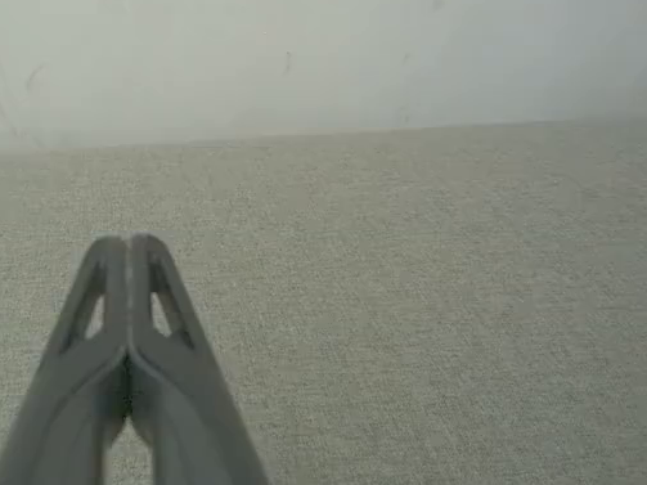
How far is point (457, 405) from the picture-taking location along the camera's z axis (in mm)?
268

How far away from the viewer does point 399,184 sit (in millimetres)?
398

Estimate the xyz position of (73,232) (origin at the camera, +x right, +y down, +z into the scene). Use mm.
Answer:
(-135, -5, 325)

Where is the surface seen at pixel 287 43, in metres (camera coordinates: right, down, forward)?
(-0.031, -0.175, 0.553)

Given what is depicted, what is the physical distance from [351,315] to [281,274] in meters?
0.040

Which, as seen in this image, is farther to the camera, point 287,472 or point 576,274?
point 576,274

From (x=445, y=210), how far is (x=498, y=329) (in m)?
0.091

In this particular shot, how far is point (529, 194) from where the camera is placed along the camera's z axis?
0.399 metres

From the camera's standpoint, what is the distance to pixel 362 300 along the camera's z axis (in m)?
0.307

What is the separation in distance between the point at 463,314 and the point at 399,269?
3.7 centimetres

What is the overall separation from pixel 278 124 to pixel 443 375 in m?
0.372

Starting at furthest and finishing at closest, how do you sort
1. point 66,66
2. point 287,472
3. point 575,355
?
1. point 66,66
2. point 575,355
3. point 287,472

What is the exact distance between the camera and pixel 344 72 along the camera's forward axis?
1.922 feet

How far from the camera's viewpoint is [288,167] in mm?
406

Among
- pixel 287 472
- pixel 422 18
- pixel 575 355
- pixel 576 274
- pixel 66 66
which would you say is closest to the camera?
pixel 287 472

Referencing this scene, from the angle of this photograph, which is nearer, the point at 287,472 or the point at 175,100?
the point at 287,472

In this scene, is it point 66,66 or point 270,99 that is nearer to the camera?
point 66,66

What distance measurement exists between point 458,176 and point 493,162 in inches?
1.24

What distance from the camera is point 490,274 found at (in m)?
0.334

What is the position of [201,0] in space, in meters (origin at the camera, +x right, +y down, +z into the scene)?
(-0.099, -0.202, 0.507)

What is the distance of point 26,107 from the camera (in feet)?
1.710

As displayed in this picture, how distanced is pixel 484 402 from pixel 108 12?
0.409m

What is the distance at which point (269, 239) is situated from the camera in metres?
0.336
